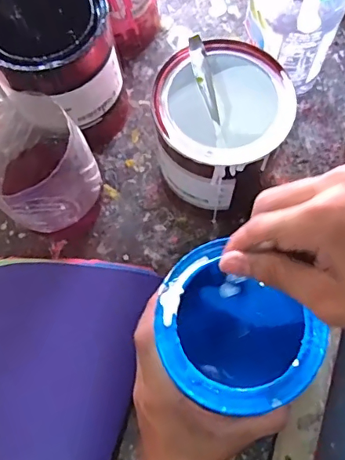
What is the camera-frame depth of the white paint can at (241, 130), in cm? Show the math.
Edges: (224, 39), (224, 211)
Physical span across the line of sight ~ 15.3 cm
Span in the image = 211 - 39 = 172 px
Focal length ~ 490 px
Depth = focal length * physical span / span in the image = 490 * 15.3 / 172 = 43.6 cm
